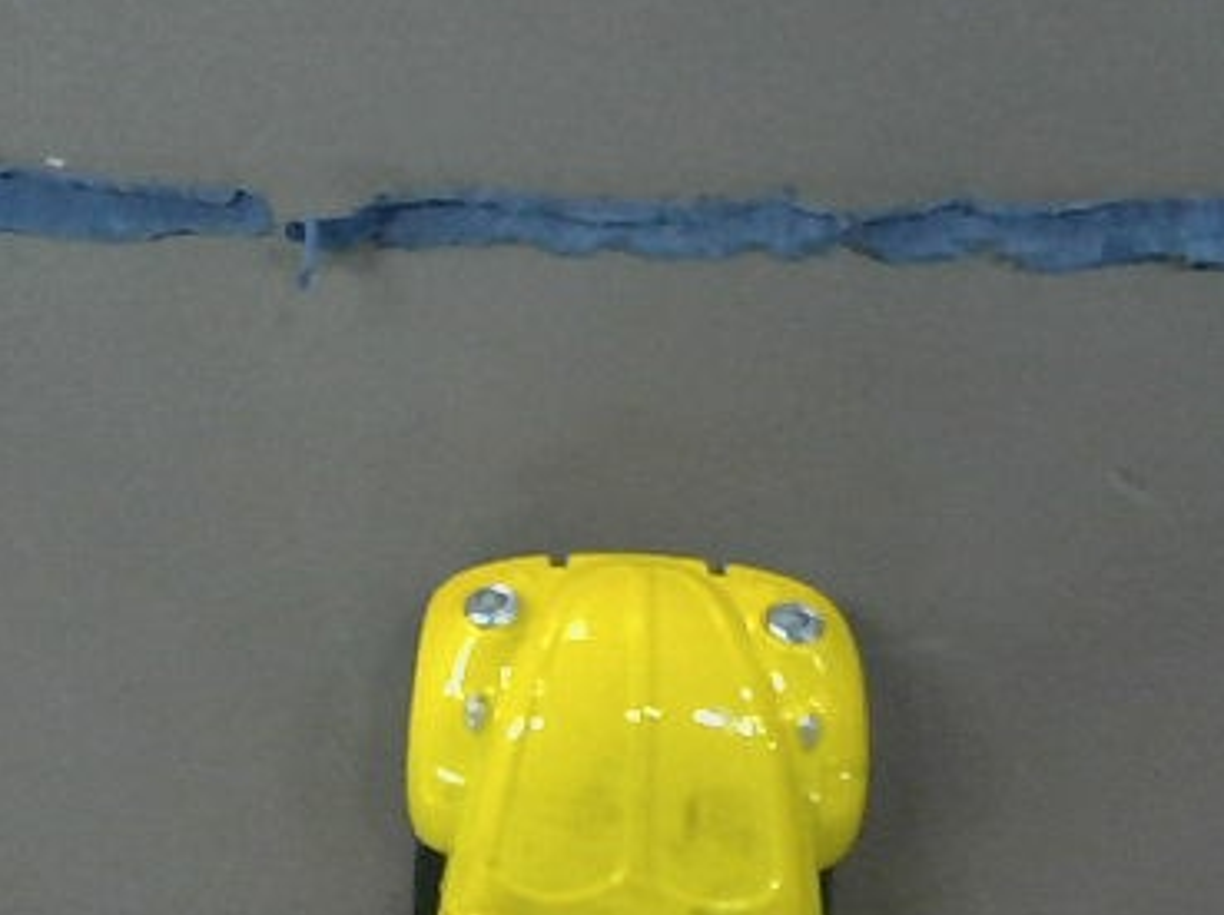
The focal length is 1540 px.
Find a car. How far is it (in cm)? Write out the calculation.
Position in the image: (638, 727)
Endpoints: (412, 827), (857, 827)
Size in pixels = 857 − 412 = 445 px
Real size ≈ 4.3 cm
Depth = focal length × real size ÷ size in pixels = 1540 × 4.3 ÷ 445 = 14.9 cm
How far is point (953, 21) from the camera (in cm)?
17.8
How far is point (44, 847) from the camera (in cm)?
18.2
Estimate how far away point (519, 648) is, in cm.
15.2
